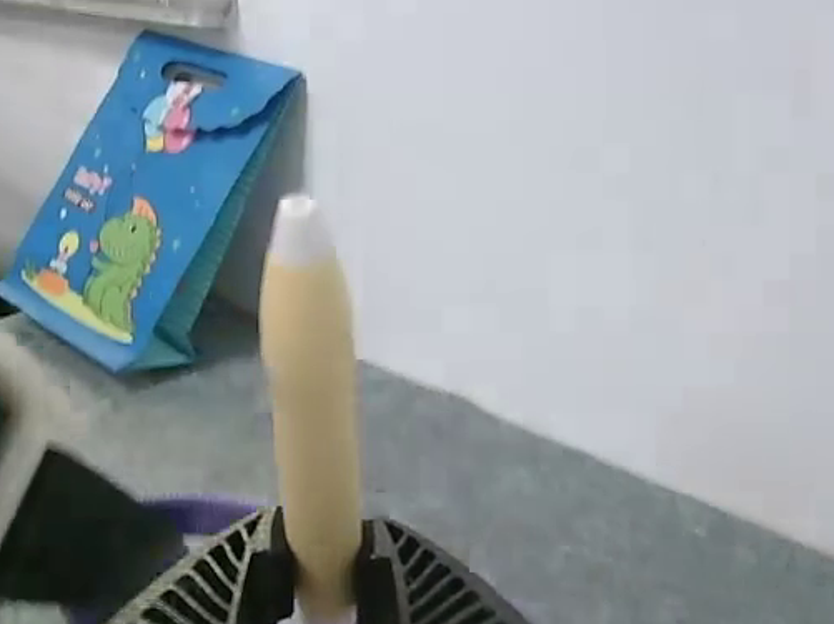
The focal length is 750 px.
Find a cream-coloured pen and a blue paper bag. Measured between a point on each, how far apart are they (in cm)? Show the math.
Cream-coloured pen: pixel (308, 388), depth ≈ 10.1 cm
Blue paper bag: pixel (153, 205), depth ≈ 59.6 cm
Gap in the image plane ≈ 22.2 cm
Depth gap = 59.6 − 10.1 = 49.5 cm
Straight-line distance = √(gap in the image plane² + depth gap²) = √(22.2² + 49.5²) = 54.3 cm
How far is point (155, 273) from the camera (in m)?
0.577
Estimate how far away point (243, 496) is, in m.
0.463
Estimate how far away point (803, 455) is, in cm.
44.1
